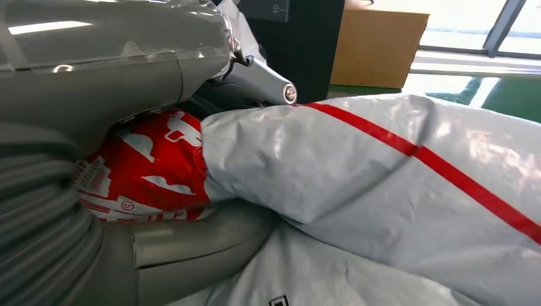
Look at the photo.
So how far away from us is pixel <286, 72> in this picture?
31.9cm

